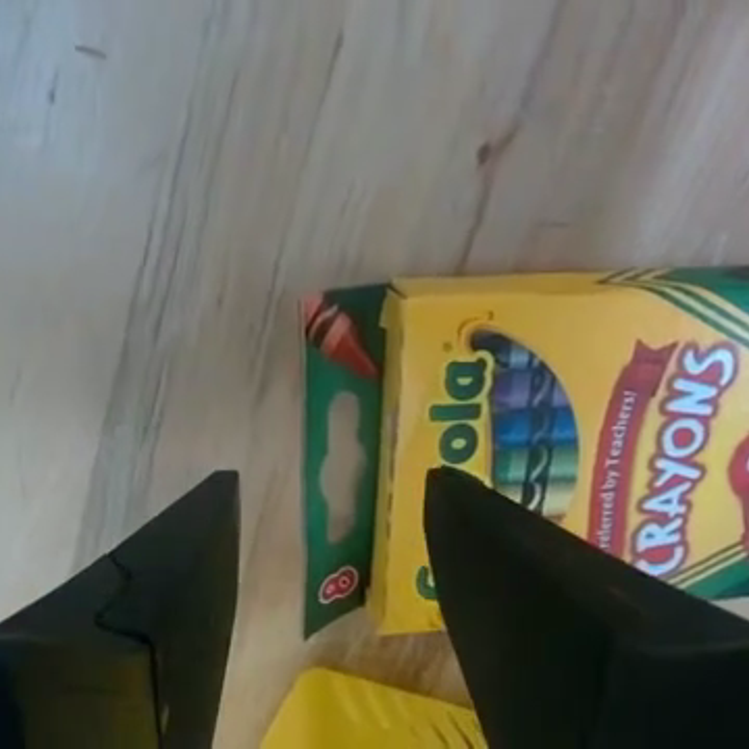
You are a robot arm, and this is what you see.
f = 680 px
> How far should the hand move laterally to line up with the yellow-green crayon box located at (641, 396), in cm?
Estimate: 5.7 centimeters right.
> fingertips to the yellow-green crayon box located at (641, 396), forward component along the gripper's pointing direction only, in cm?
Around 1.9 centimeters forward.
